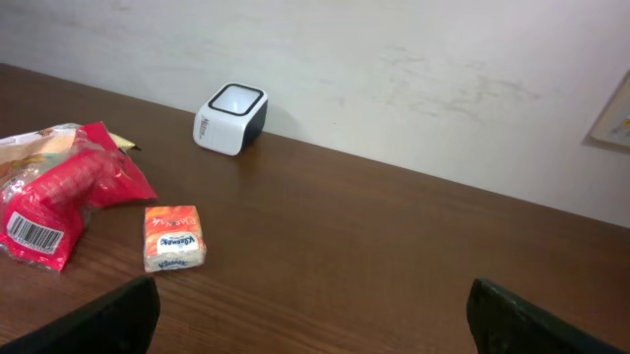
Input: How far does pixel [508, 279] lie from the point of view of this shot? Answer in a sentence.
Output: Pixel [508, 279] is at a depth of 15.5 inches.
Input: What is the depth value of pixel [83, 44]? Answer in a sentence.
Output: The depth of pixel [83, 44] is 26.5 inches.
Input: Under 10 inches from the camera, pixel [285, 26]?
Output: No.
